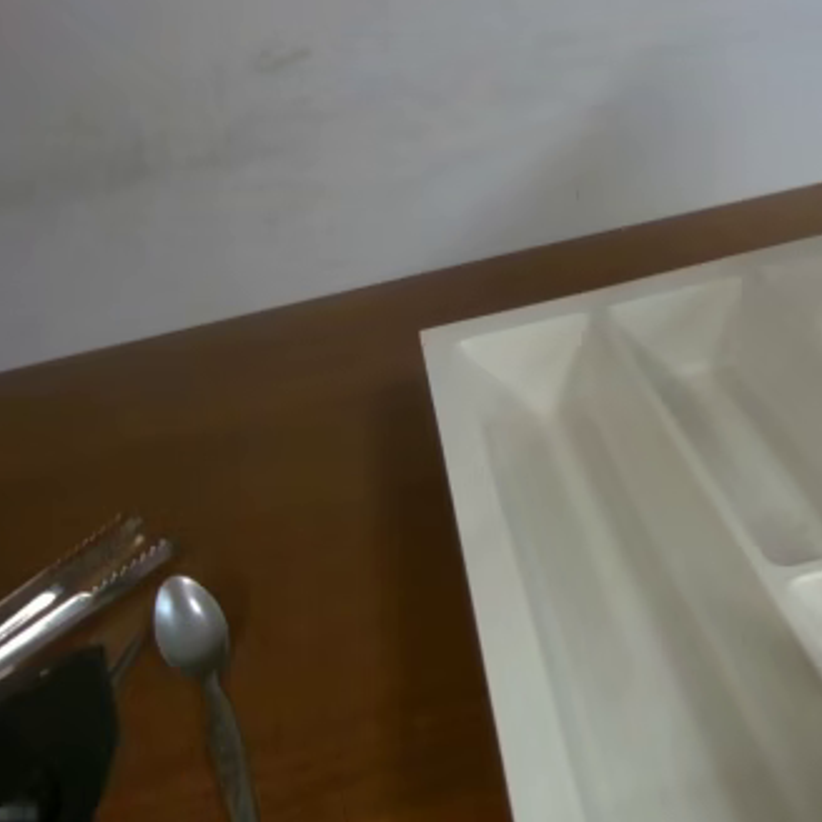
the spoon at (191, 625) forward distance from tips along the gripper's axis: 18 centimetres
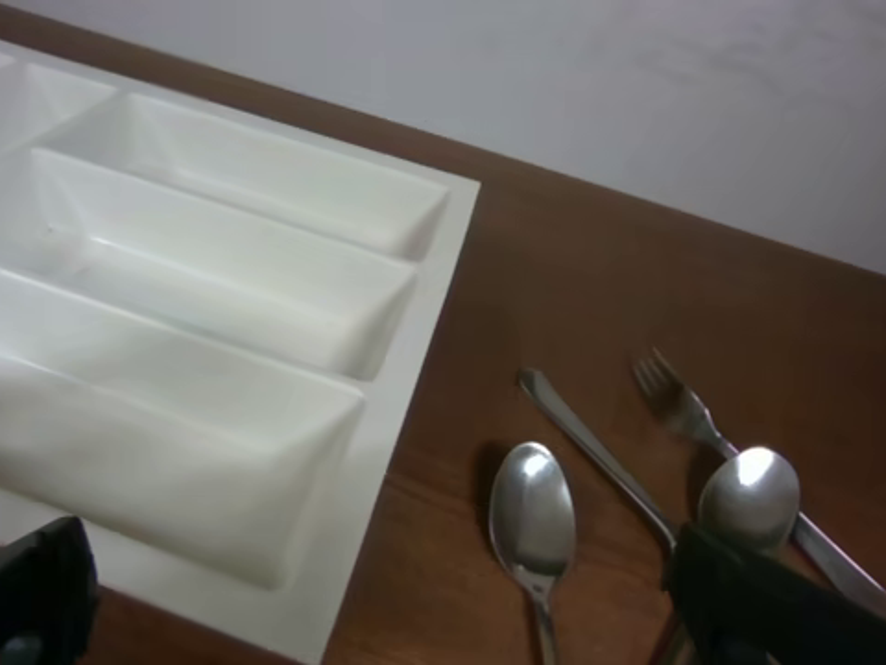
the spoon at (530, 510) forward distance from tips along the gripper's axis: 13 centimetres
